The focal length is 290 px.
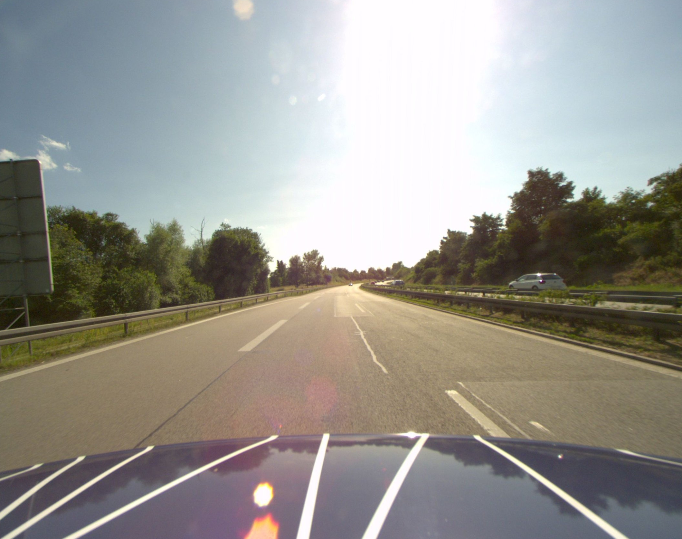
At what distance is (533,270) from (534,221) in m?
8.28

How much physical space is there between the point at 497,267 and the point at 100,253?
5101cm

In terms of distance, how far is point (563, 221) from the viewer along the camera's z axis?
3605 cm

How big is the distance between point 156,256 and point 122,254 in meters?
5.14

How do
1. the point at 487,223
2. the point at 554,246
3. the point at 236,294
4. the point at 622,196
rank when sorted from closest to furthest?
1. the point at 622,196
2. the point at 554,246
3. the point at 236,294
4. the point at 487,223

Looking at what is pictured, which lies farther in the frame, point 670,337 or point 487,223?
point 487,223

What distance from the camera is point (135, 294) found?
2783cm

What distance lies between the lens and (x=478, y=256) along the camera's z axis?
5504 centimetres

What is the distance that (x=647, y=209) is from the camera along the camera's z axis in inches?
1174

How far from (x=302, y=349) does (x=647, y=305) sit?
8016mm

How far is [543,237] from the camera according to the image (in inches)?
1424

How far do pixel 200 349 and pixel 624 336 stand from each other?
10.2 meters

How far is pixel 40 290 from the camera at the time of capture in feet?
25.4

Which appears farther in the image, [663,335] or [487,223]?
[487,223]

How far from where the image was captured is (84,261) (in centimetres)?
2406

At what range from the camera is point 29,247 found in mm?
7776

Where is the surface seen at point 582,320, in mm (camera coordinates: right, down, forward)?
(5723, 1245, 7202)

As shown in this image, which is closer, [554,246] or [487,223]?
[554,246]

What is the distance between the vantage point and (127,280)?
88.6 feet

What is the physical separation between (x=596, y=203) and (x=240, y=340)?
41.6 metres

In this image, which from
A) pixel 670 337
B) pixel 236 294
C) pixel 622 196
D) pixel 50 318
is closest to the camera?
pixel 670 337

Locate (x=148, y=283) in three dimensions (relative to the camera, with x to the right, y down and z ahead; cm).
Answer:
(-1988, 152, 2913)

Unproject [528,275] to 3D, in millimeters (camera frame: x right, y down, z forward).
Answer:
(23802, 879, 38653)
